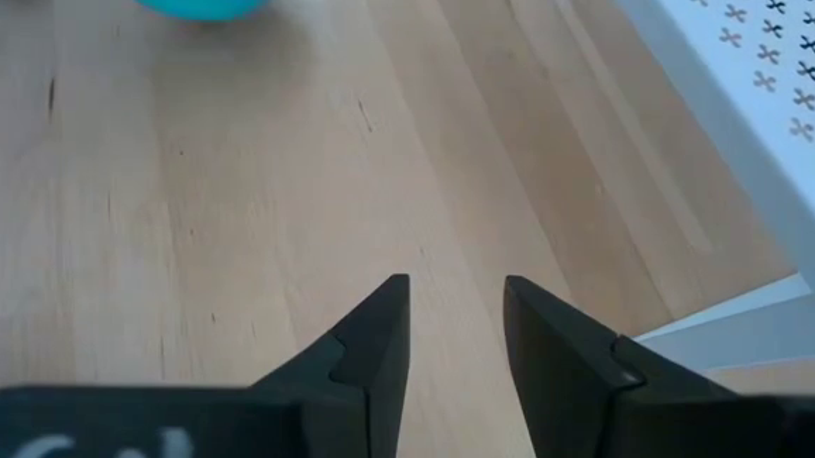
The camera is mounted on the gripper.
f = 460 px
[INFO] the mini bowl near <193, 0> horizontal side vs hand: Left.
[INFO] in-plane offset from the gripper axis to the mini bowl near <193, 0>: Left 0.123 metres / up 0.084 metres.
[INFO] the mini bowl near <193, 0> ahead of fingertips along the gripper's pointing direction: 0.164 metres.
